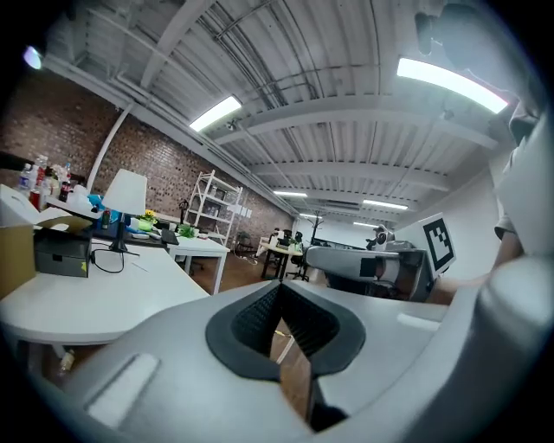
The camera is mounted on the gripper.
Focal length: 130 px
please estimate depth for the spot at (375, 184)
A rough figure will do.
=> Around 3.2 metres.
Estimate depth: the spot at (286, 194). A rough figure will do.
=> Around 4.2 metres.
What's the camera's distance to the spot at (310, 181)? A rough figure will do.
=> Around 4.3 metres.
For this image, determine the depth of the spot at (331, 208). A rough figure will do.
=> Around 5.1 metres.
Compute the depth difference, the spot at (283, 152) minus the spot at (189, 129). A rough figure will do.
=> Around 0.9 metres.
Depth of the spot at (232, 249) from the viewer? A rough figure will do.
=> Around 4.3 metres.
Q: distance between the spot at (331, 208) and the spot at (310, 181)? A rough figure will do.
=> Around 1.7 metres.
